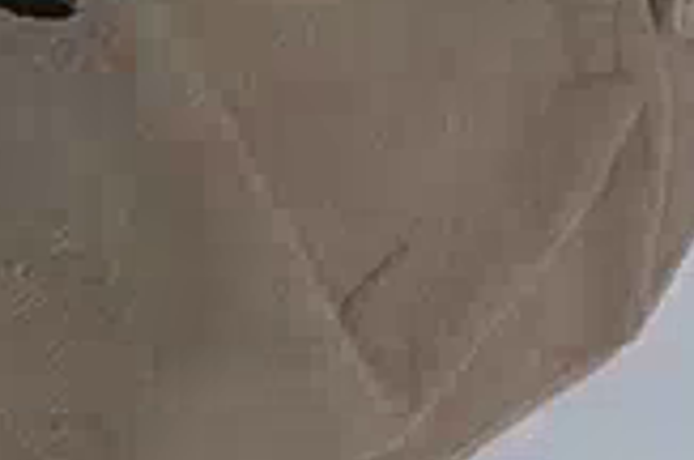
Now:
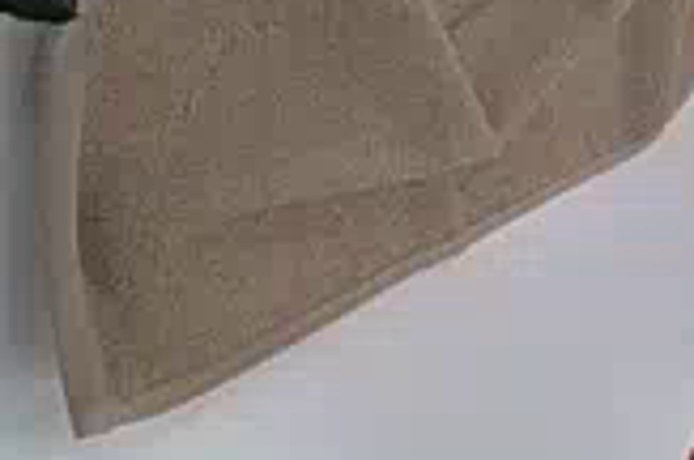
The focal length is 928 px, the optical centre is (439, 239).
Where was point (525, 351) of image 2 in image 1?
out of view
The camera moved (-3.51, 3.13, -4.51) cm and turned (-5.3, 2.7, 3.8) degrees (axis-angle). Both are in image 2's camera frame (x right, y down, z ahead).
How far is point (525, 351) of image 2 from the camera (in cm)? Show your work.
Match in image 1: out of view, so can't triangulate
Depth ≈ 49.1 cm
